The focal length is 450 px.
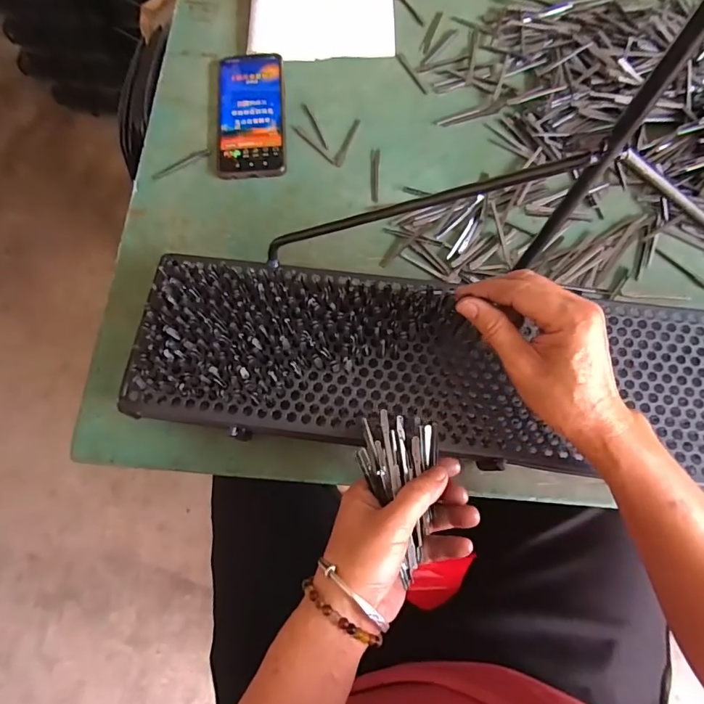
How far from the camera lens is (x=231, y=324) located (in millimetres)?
361

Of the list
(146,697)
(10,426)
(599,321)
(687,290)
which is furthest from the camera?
(10,426)

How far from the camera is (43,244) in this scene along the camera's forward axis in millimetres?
1166

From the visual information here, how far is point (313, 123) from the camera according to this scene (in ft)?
1.68

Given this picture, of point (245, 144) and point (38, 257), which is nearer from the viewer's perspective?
point (245, 144)

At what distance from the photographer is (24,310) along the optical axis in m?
1.11

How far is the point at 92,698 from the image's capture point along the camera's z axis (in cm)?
92.5

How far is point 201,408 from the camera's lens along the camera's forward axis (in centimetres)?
35.6

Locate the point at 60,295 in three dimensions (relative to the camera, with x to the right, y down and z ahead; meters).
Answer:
(-0.743, -0.143, 1.135)

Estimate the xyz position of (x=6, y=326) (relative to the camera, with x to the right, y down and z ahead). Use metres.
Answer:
(-0.851, -0.064, 1.097)

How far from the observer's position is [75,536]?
3.219 feet

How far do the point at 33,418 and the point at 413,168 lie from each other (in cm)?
106.4

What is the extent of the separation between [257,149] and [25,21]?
1031 mm

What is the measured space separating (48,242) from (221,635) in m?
1.14

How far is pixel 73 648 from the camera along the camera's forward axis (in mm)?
940

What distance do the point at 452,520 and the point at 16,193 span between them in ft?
4.64

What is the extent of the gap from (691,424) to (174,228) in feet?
1.68

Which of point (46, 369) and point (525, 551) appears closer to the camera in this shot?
point (525, 551)

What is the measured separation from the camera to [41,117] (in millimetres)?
1234

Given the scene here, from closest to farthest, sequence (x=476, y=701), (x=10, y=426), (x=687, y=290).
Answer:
1. (x=476, y=701)
2. (x=687, y=290)
3. (x=10, y=426)

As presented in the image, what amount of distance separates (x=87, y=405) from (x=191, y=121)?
1.105 feet

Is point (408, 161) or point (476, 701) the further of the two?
point (408, 161)

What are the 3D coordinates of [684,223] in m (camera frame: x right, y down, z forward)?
(0.344, -0.133, 0.461)
